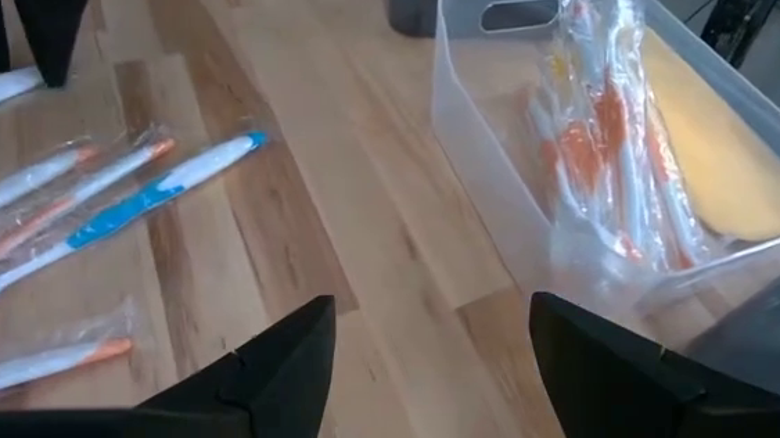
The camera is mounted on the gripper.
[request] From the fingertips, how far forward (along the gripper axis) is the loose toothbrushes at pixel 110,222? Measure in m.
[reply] 0.123 metres from the fingertips.
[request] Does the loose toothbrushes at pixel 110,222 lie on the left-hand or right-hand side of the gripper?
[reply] Left.
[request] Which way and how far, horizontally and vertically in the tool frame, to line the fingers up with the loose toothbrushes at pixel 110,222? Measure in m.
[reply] Move the gripper 0.162 metres left and 0.021 metres down.
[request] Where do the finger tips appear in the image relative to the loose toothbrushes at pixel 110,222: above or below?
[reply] In the image, the finger tips are below the loose toothbrushes at pixel 110,222.
